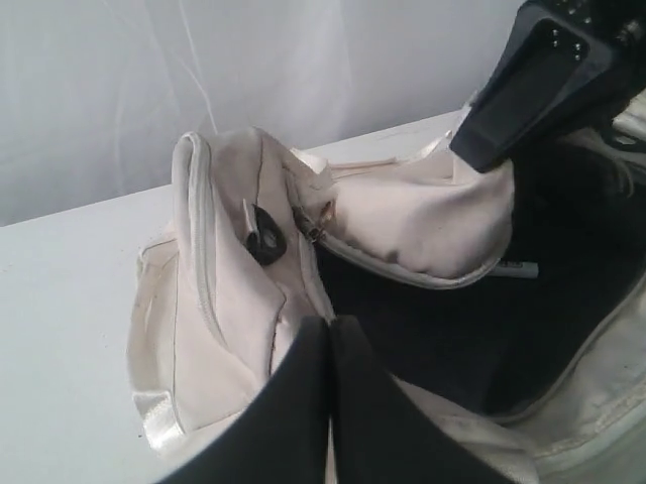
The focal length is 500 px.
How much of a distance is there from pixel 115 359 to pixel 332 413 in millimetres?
382

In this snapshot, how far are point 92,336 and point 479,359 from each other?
13.09 inches

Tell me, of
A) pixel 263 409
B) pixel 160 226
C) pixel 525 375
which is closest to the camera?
pixel 263 409

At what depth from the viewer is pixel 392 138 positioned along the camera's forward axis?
0.757 meters

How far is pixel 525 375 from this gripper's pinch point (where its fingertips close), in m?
0.258

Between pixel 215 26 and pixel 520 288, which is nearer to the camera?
pixel 520 288

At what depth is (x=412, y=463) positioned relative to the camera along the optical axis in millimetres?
63

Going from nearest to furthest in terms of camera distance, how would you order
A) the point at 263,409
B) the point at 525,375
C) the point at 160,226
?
1. the point at 263,409
2. the point at 525,375
3. the point at 160,226

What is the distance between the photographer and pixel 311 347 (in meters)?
0.097

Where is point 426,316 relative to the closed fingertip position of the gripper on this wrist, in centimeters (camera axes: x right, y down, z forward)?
(7.8, 4.1, 25.9)

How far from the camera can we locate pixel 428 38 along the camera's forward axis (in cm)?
77.3

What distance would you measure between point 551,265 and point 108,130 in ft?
1.931

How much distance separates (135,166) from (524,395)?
61.6 cm

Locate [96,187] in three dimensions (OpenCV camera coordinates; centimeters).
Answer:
(-33.2, -4.9, 73.7)

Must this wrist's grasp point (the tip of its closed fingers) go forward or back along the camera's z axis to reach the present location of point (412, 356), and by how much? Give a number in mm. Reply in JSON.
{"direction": "forward", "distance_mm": 228}

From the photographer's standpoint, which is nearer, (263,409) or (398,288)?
(263,409)

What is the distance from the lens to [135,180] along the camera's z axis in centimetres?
75.2

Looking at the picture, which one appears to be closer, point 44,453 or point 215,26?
point 44,453

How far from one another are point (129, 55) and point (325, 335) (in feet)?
2.149

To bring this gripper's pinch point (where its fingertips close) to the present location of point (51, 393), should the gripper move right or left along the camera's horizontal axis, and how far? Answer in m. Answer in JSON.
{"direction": "left", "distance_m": 0.215}

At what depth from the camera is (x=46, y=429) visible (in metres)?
0.370

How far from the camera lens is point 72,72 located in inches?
25.34

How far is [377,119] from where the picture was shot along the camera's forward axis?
82.5cm

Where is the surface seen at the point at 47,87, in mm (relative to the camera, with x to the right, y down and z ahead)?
(-350, -170, 642)

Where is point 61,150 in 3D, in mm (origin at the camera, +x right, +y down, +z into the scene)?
(-359, -96, 692)

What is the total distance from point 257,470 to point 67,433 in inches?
14.66

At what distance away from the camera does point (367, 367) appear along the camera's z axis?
0.090 metres
